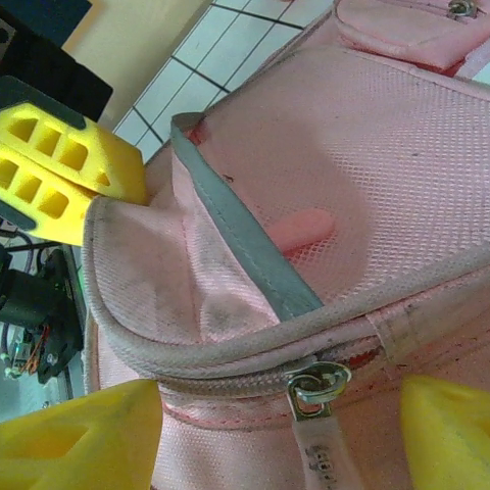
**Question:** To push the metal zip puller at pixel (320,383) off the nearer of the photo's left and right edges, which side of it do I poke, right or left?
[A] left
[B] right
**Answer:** A

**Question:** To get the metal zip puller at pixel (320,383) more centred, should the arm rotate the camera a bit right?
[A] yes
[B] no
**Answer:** A

